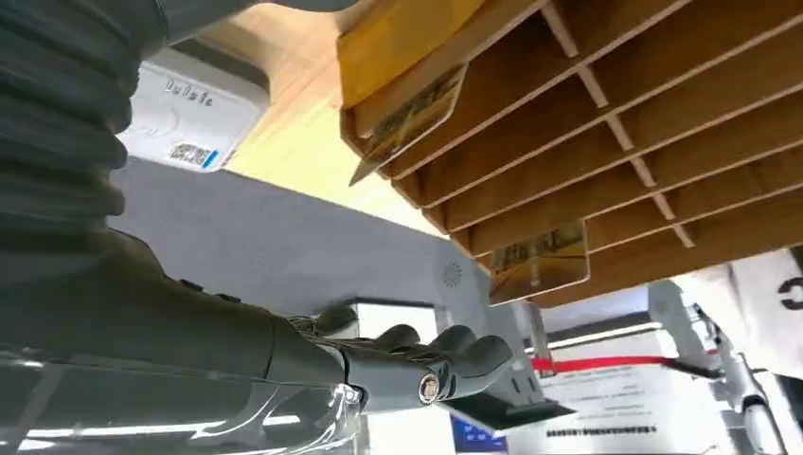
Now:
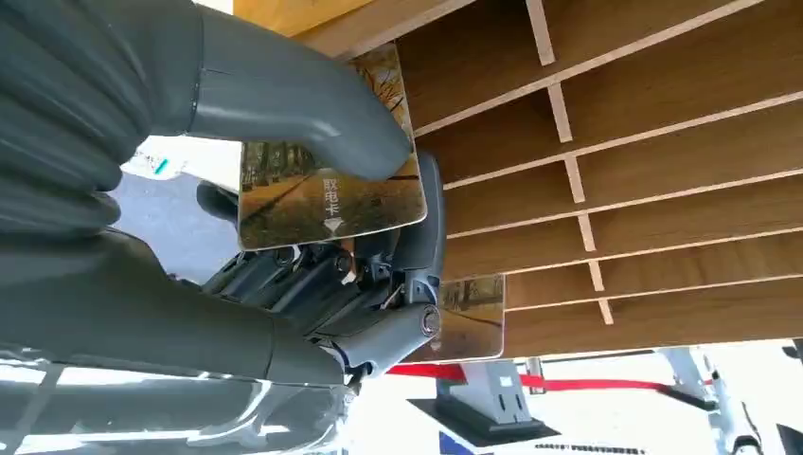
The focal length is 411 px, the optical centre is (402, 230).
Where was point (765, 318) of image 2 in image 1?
[770, 232]
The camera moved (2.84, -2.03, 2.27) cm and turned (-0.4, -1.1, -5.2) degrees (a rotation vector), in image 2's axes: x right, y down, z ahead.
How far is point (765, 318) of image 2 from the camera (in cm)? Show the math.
Match in image 1: (770, 232)
Lens distortion: small
Without the rotation = (770, 232) rotated by (0.4, 1.1, 5.2) degrees = (783, 263)
Parallax in y = 263 − 318 = -55 px
Pixels from centre = 263 − 230 = 33 px
Depth = (focal length × move down − pixels from centre × move ahead) / parallax = (411 × (-2.03) − 33 × 2.27) / (-55) = (-834.33 − 74.91) / (-55) = -909.24 / (-55) = 16.5 cm
